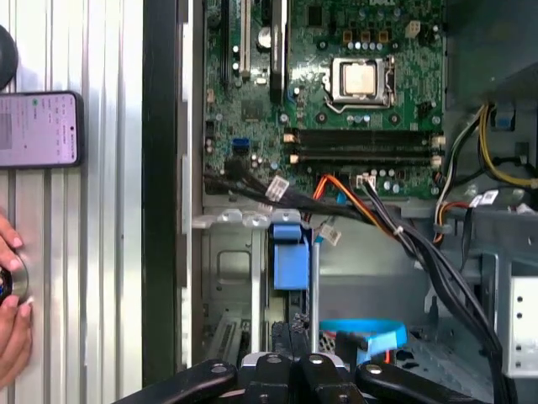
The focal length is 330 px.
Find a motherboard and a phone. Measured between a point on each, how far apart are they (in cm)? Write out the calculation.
Motherboard: at (322, 86), depth ≈ 34.0 cm
Phone: at (42, 124), depth ≈ 34.4 cm
Gap in the image plane ≈ 29.4 cm
Depth gap = 34.4 - 34.0 = 0.4 cm
Total distance = √(gap in the image plane² + depth gap²) = √(29.4² + 0.4²) = 29.4 cm
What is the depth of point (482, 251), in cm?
27.6
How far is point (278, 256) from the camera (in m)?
0.20
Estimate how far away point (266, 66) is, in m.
0.34
